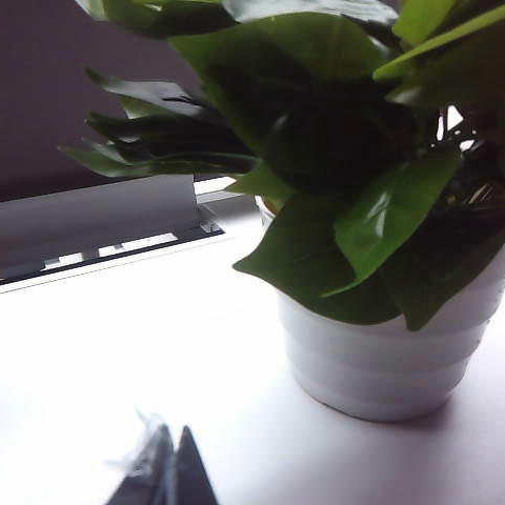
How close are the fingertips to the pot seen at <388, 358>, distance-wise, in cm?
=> Roughly 20.9 cm
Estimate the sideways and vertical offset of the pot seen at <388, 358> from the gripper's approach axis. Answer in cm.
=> Right by 10.5 cm / down by 10.6 cm
